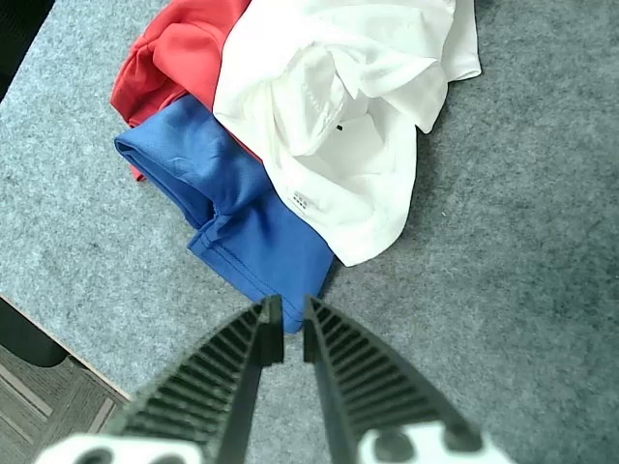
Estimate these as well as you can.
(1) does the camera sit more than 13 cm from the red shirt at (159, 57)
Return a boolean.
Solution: True
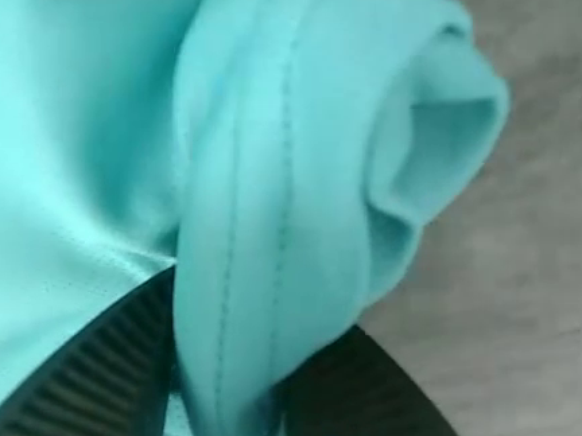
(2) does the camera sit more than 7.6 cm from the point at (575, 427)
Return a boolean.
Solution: True
